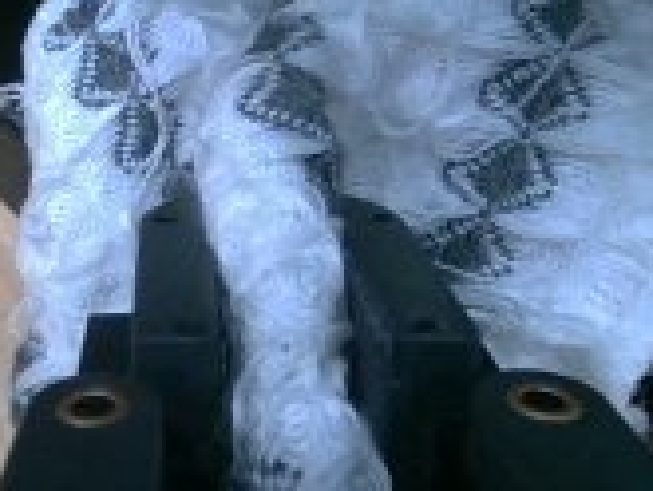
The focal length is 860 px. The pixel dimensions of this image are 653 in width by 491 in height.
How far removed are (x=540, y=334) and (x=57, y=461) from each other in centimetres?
6.0

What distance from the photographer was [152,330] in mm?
74

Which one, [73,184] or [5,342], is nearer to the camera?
[73,184]

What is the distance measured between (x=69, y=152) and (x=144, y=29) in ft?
0.056

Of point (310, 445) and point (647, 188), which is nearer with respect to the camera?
point (310, 445)

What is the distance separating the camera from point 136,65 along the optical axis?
3.80 inches

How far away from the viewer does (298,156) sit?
9.2 cm

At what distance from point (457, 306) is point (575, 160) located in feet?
0.109

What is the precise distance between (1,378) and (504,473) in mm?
70

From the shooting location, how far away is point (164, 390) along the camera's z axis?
0.074 meters

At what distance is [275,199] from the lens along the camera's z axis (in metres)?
0.089

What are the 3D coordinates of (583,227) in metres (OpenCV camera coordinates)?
(0.029, -0.002, 0.104)

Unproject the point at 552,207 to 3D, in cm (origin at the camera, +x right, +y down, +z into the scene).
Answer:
(2.5, -0.4, 10.4)

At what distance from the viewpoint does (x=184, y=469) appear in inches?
2.96

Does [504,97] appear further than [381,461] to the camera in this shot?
Yes

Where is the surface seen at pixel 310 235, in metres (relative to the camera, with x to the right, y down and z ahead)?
(-0.002, -0.001, 0.088)

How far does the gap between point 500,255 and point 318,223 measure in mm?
25

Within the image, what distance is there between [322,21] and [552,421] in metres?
0.054

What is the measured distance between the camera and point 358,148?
0.338 ft

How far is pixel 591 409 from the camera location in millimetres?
72

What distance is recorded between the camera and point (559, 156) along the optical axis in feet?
0.343
